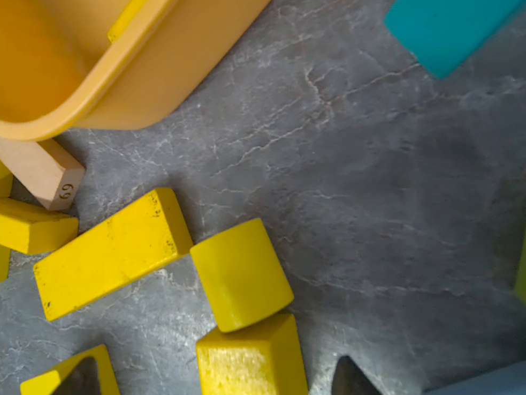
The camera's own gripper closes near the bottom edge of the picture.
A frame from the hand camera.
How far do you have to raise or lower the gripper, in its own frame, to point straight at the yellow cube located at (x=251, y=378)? 0.8 inches down
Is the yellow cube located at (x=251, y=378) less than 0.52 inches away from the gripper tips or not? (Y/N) N
